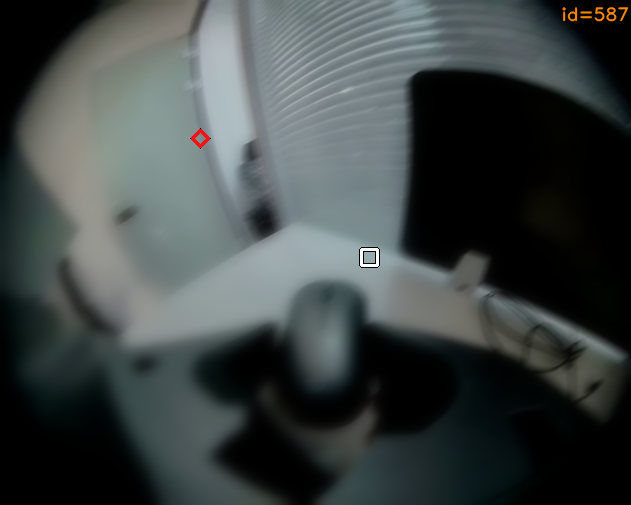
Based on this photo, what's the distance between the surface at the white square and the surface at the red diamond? ~1.394 m.
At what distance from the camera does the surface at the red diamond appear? ~0.762 m.
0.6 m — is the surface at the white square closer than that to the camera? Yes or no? Yes.
